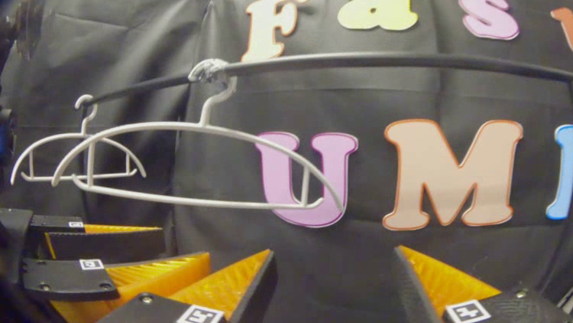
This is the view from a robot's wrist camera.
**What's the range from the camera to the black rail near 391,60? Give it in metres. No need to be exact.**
About 0.21 m.

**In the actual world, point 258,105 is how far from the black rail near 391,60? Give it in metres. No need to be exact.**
Approximately 0.55 m.

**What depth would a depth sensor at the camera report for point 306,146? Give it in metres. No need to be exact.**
That's 0.66 m.

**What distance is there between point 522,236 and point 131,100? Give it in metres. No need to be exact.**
It's about 1.25 m.

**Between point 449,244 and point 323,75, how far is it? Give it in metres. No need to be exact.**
My estimate is 0.63 m.

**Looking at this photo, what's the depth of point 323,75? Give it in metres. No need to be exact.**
Looks like 0.63 m.

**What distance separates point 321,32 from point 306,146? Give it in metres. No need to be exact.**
About 0.40 m, straight-line.

